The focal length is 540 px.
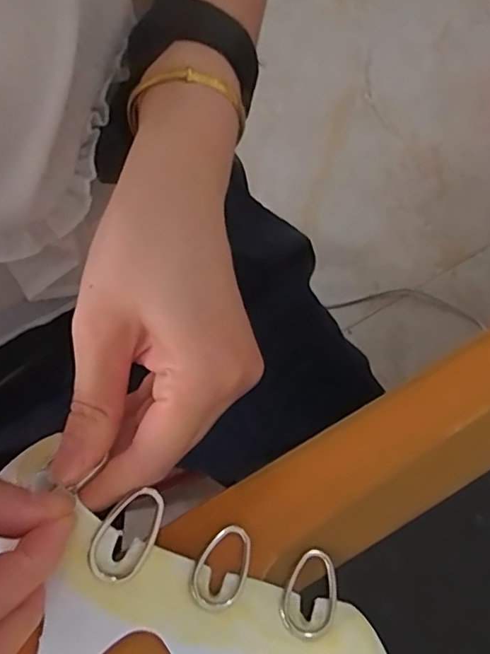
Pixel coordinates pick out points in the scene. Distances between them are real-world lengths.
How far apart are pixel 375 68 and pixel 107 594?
115.3 centimetres

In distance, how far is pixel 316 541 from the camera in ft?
0.68

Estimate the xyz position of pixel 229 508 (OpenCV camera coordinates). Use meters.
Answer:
(-0.006, 0.070, 0.209)

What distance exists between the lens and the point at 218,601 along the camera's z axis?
0.643ft

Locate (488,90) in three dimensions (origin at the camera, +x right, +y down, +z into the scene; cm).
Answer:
(49.0, -47.8, 107.2)

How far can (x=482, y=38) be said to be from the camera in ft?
3.53

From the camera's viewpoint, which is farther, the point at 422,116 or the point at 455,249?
the point at 422,116

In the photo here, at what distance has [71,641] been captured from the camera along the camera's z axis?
190 mm

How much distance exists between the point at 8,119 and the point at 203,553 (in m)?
0.20

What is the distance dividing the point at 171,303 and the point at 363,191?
3.018ft

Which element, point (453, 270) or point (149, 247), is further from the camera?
point (453, 270)

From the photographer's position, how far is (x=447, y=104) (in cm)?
108.3

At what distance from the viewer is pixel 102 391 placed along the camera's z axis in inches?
7.75

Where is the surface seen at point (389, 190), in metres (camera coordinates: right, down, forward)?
(0.278, -0.262, 1.025)

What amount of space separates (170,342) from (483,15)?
123.8 cm

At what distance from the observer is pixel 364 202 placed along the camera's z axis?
1.04m

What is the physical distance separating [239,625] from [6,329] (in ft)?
0.80

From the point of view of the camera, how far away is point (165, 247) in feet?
0.65

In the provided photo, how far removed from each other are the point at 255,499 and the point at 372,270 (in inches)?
33.88

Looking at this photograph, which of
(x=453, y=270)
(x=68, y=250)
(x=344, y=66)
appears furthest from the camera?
(x=344, y=66)

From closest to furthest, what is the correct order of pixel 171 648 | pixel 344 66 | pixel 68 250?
pixel 171 648, pixel 68 250, pixel 344 66

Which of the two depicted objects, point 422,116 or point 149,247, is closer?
point 149,247

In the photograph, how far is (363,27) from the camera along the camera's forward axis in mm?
1161
